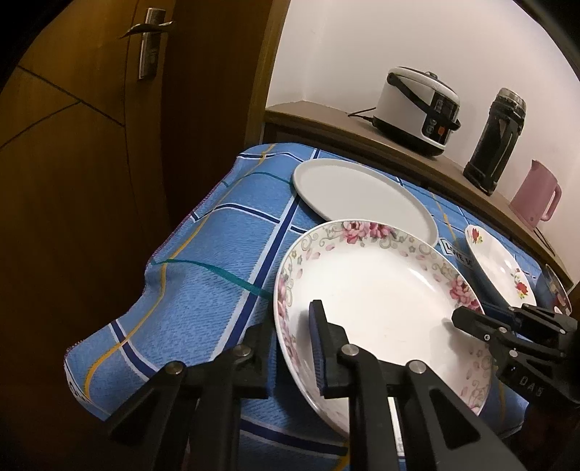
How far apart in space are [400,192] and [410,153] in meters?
0.169

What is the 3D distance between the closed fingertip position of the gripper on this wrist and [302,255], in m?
0.035

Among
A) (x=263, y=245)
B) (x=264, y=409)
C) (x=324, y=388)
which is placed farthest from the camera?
(x=263, y=245)

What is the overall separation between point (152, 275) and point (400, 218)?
0.914 ft

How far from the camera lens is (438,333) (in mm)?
140

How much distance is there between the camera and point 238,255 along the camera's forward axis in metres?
0.154

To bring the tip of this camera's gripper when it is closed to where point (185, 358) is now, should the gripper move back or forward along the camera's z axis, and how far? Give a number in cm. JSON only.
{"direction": "back", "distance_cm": 3.5}

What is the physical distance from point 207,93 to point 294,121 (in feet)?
0.586

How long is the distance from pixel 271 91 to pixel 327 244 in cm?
39.1

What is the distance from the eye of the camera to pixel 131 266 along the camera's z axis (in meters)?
0.426

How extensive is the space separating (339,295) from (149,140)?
18.18 inches

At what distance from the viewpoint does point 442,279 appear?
0.166 metres

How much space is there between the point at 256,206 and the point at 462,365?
226 mm

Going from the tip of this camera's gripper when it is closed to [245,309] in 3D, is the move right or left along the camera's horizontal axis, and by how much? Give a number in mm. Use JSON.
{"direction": "left", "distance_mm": 27}

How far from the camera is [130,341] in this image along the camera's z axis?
97 millimetres

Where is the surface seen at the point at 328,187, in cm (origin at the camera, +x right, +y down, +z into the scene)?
(4.5, -7.6, 26.5)

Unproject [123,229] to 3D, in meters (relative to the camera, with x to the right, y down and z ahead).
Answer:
(-0.354, -0.042, 0.369)

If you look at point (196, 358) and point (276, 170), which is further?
point (276, 170)

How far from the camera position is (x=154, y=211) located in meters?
0.460

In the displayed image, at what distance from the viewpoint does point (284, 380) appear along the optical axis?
0.099m

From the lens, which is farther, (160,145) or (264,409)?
(160,145)

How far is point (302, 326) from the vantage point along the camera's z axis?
123 millimetres

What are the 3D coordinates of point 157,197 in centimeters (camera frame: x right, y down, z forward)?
(-32.3, -12.6, 45.2)

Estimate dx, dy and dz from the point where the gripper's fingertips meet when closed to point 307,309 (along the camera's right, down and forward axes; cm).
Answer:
(1.0, 0.2, 0.4)

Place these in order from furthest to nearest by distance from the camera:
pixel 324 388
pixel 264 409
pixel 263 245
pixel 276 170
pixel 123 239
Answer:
pixel 123 239
pixel 276 170
pixel 263 245
pixel 264 409
pixel 324 388

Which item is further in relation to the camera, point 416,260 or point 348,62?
point 348,62

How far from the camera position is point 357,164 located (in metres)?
0.336
